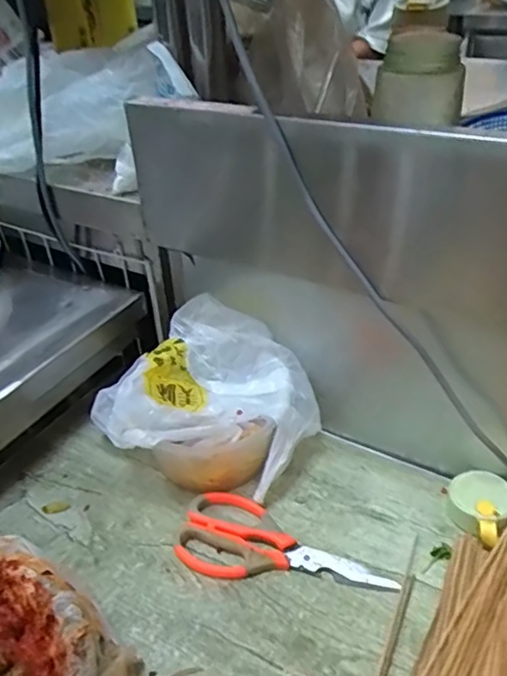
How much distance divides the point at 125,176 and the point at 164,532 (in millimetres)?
374

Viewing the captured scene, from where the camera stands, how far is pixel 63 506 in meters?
0.593

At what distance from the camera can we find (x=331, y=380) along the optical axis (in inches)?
26.21

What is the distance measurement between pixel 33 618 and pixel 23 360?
0.926 feet

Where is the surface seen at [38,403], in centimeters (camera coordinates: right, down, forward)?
(-23.0, 7.0, 61.1)

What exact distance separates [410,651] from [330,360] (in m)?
0.307

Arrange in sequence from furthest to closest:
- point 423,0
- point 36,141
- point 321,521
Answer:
point 423,0 → point 36,141 → point 321,521

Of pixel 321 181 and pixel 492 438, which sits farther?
pixel 492 438

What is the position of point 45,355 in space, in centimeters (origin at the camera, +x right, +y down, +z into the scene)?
(-22.2, 1.8, 61.0)

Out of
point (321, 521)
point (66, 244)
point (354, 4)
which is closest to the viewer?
point (321, 521)

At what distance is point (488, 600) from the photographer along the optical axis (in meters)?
0.479

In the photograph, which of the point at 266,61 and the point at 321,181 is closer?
the point at 321,181

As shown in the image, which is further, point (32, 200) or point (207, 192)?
point (207, 192)

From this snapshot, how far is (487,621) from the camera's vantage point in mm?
466

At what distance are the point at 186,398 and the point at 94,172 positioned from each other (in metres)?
0.316

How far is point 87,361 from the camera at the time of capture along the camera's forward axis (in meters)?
0.656

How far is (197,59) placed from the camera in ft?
1.918

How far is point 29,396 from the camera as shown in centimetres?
59.7

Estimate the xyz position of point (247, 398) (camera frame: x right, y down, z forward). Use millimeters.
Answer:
(-6, 65, 623)

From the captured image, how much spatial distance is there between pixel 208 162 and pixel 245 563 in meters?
0.493

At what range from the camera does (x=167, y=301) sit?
0.721 m

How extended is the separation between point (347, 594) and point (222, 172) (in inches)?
21.70

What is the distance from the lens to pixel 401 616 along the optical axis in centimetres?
48.7
